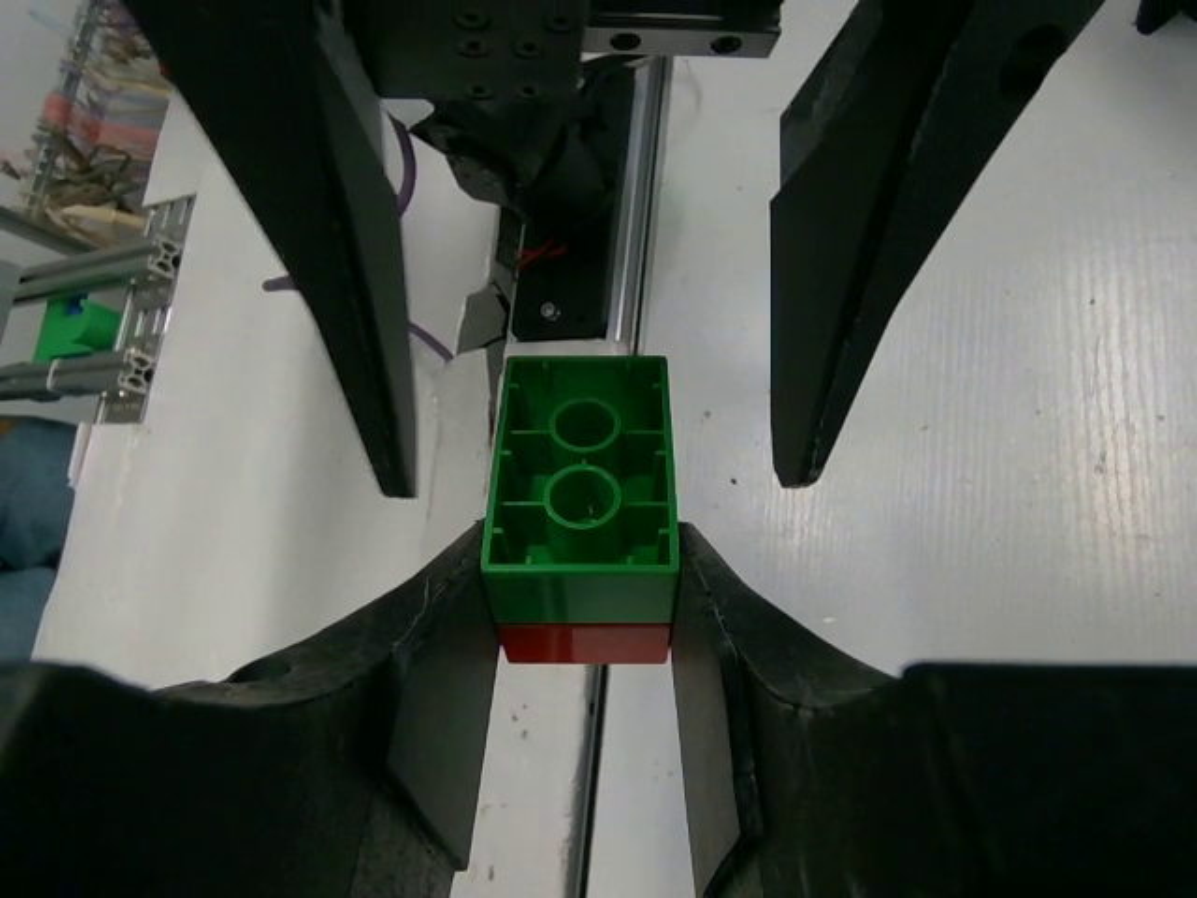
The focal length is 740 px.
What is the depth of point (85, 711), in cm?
3.5
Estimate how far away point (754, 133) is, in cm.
46.0
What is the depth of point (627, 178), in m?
0.490
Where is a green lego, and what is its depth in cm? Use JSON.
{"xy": [580, 543], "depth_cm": 12.2}
